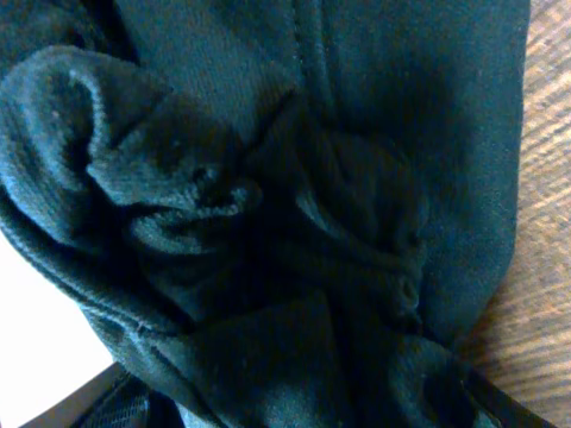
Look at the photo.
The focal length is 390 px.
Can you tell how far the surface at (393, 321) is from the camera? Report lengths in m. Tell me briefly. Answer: The depth is 0.070m.
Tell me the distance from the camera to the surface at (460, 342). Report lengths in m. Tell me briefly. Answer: 0.088m.
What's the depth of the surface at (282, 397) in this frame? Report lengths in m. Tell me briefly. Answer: Close to 0.062m.
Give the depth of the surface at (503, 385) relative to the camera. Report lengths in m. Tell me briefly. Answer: It's 0.084m away.
